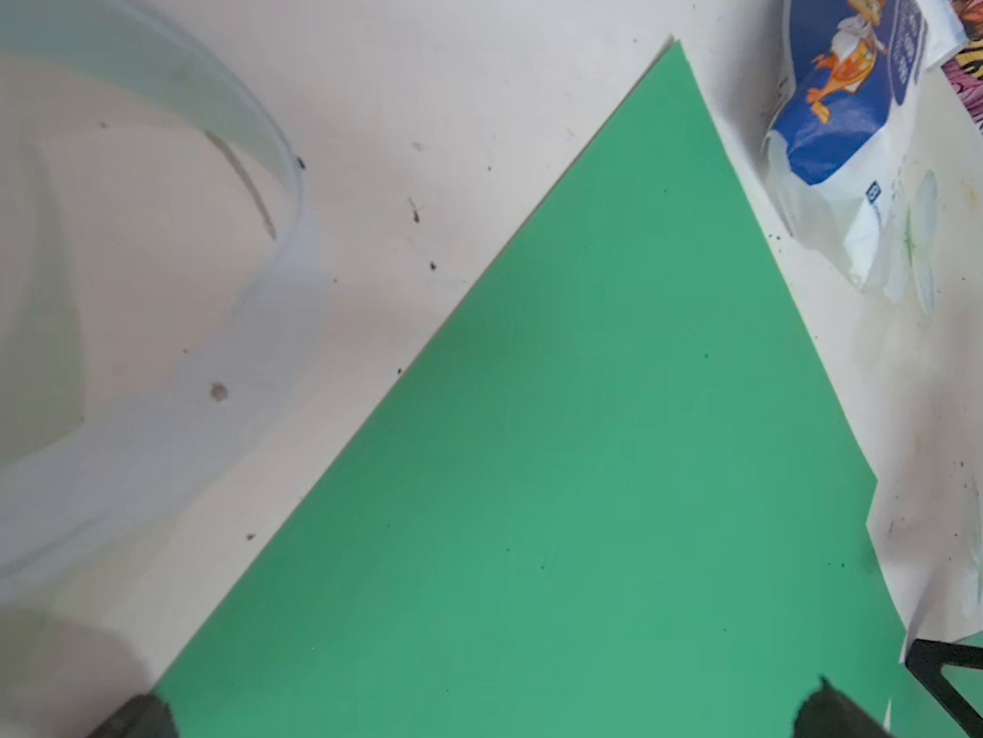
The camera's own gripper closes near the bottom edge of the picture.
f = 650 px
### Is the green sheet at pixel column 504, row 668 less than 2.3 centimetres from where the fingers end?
No

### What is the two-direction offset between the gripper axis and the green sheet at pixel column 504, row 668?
Right 0.2 centimetres, down 3.1 centimetres

